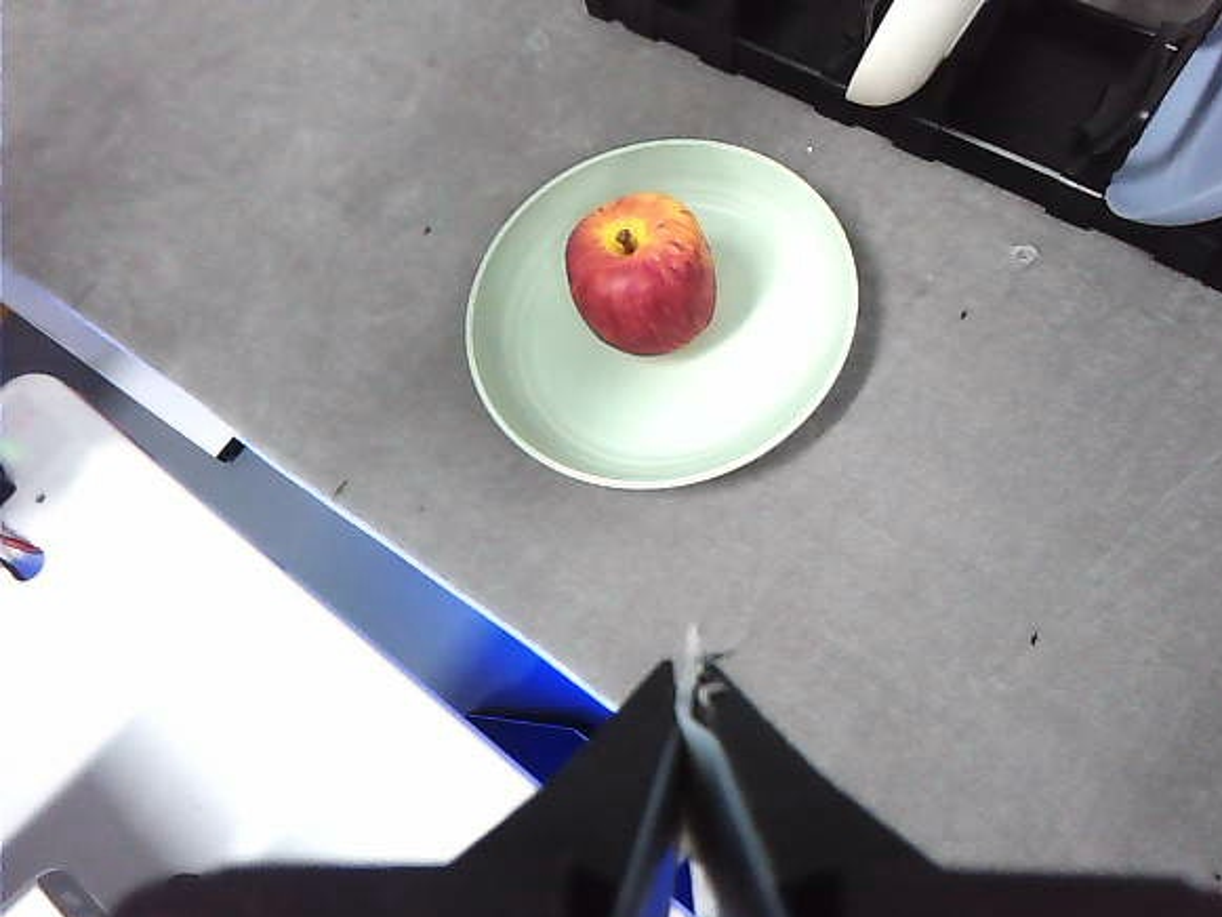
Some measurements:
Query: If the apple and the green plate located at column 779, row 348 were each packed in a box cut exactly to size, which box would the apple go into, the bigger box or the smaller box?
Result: The smaller box.
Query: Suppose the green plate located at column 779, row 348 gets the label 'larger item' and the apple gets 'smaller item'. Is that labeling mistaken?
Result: No.
